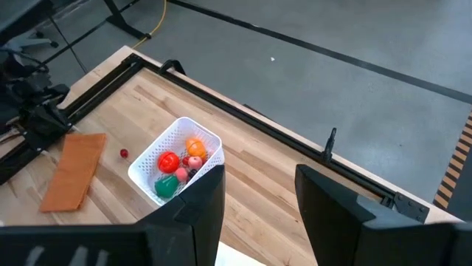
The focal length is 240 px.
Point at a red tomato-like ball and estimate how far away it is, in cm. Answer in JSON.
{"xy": [167, 162], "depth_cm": 58.5}
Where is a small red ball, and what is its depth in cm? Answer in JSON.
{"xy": [123, 152], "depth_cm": 66.5}
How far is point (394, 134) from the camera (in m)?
1.546
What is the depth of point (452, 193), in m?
1.304
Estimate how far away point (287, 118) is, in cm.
172.5
